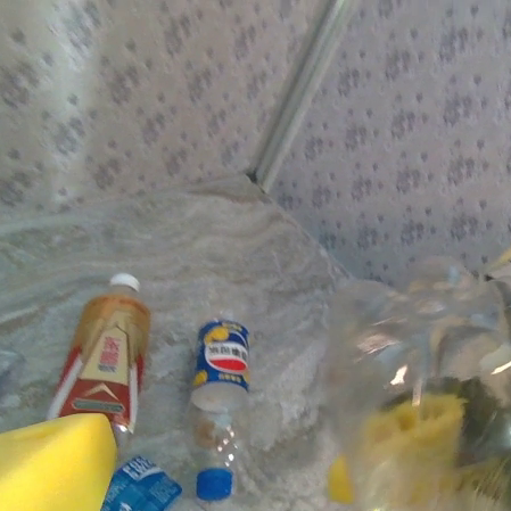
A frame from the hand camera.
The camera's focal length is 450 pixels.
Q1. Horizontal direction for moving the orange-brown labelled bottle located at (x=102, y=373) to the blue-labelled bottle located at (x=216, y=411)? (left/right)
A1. right

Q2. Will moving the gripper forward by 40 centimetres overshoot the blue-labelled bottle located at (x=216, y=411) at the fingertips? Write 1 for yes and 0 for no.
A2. 1

